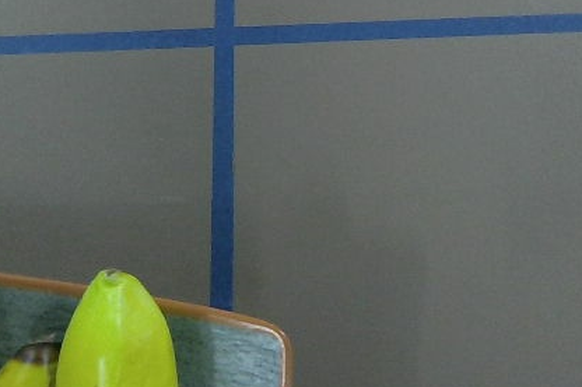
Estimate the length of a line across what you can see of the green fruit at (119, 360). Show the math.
Physical span ≈ 3.6 cm
Edge pixels: (60, 360), (174, 360)
Apparent span = 174 - 60 = 114 px
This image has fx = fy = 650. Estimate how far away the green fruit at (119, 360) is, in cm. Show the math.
Depth = focal length * physical span / apparent span = 650 * 3.6 / 114 = 20.5 cm
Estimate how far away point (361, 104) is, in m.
0.314
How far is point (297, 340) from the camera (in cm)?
28.3
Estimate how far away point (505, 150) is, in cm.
30.6
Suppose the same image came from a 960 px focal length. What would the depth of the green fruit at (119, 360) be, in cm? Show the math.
Depth = focal length * physical span / apparent span = 960 * 3.6 / 114 = 30.3 cm
